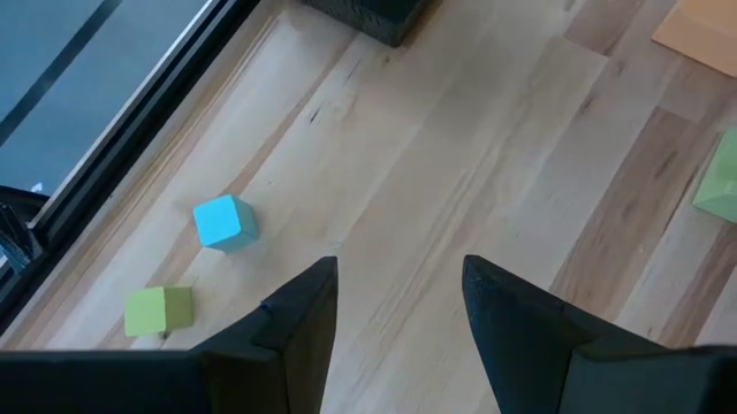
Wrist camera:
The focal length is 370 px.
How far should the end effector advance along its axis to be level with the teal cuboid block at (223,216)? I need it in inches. 5.5 in.
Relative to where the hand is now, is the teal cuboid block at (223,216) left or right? Left.
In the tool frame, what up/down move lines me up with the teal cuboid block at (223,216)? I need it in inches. Down by 1.4 in.
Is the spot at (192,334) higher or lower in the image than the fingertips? Lower.
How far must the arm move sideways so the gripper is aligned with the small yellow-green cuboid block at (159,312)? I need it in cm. Left by 15.1 cm.
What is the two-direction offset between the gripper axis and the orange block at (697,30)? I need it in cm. Right by 21.1 cm, up by 8.5 cm.
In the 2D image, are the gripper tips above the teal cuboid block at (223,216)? No.
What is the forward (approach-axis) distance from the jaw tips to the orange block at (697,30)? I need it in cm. 18.3 cm.
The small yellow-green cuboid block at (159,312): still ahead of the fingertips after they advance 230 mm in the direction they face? No.
